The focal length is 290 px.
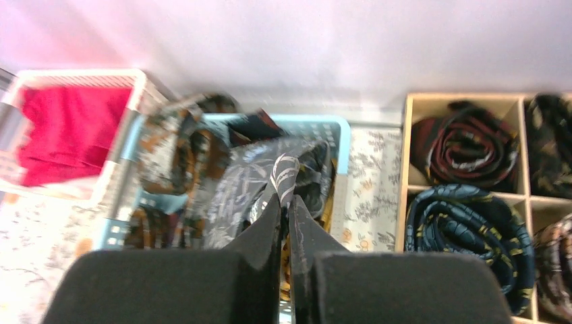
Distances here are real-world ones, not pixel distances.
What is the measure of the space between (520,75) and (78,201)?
0.547 m

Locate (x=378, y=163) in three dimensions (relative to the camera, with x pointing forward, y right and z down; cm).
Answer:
(37.6, 11.5, -0.2)

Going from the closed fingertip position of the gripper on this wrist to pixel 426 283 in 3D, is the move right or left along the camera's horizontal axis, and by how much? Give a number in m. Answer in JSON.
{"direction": "right", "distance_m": 0.016}

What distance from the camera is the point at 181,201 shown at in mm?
435

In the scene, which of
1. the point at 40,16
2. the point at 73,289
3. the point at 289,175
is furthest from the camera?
the point at 40,16

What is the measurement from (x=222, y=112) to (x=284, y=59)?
12.5 cm

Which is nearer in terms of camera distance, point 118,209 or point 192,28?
point 192,28

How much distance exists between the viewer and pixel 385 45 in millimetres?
291

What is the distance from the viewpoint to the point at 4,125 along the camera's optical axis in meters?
0.503

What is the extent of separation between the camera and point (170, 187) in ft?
1.172

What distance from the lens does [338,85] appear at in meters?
0.376

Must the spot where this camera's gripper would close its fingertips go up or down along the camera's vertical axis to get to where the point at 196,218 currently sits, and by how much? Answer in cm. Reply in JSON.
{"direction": "down", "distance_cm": 4.2}

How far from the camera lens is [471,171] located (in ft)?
0.983

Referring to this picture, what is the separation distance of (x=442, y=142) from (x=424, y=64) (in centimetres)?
8.5

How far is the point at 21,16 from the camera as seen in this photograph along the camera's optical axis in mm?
365

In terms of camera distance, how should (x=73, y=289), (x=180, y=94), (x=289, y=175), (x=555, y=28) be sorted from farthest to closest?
(x=180, y=94), (x=555, y=28), (x=289, y=175), (x=73, y=289)

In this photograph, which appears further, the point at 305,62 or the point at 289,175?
the point at 305,62

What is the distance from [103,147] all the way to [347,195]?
35.6 cm

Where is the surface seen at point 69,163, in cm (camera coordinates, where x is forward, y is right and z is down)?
(44.9, -34.2, -0.4)

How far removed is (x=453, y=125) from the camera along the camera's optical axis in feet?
1.005

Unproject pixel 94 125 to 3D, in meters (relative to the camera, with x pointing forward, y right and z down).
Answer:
(0.454, -0.306, -0.063)

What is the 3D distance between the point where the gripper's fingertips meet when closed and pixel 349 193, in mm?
239

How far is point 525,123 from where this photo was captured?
0.293 metres

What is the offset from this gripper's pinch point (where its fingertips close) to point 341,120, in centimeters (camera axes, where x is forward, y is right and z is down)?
(17.0, 5.9, -6.7)

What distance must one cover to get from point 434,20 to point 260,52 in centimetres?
18.3

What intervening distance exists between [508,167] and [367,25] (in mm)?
195
